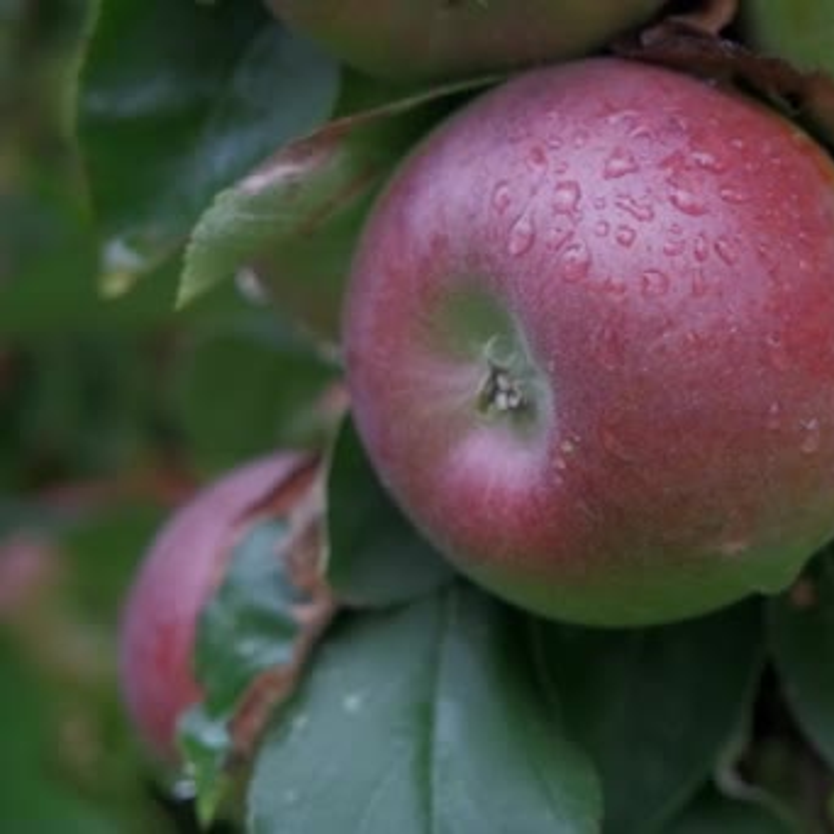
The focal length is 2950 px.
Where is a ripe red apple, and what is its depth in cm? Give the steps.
Pixel: (623, 345)
Edge pixels: (462, 115), (788, 579)
Apparent size = √((788 - 462)² + (579 - 115)²) = 567 px
Real size ≈ 7.2 cm
Depth = focal length · real size / apparent size = 2950 · 7.2 / 567 = 37.5 cm
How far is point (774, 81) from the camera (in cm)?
39.1
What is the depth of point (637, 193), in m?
0.37
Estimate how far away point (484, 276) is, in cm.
37.5
